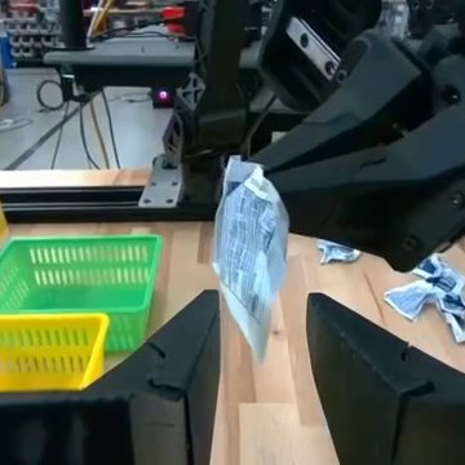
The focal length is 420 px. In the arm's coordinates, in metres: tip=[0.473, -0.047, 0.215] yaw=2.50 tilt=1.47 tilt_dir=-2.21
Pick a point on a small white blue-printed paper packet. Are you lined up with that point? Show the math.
Small white blue-printed paper packet: at (249, 217)
Going straight down, the gripper lands at: (268, 309)
Error right in the picture ≈ -0.005 m
Error up in the picture ≈ 0.015 m
Picture right, in the arm's axes = (cos(yaw), sin(yaw)) = (cos(2.50), sin(2.50)) = (-0.801, 0.598)
Picture up, in the arm's axes = (-sin(yaw), cos(yaw)) = (-0.598, -0.801)
Move = error right × picture right + error up × picture up = -0.005 × (-0.801, 0.598) + 0.015 × (-0.598, -0.801) = (-0.005, -0.015) m
Target = tip + move = (0.473, -0.047) + (-0.005, -0.015) = (0.468, -0.062) m
Length of the move = √((-0.005)² + (-0.015)²) = 0.016 m
Lined up (within 0.02 m)? 0.016 < 0.02, so yes
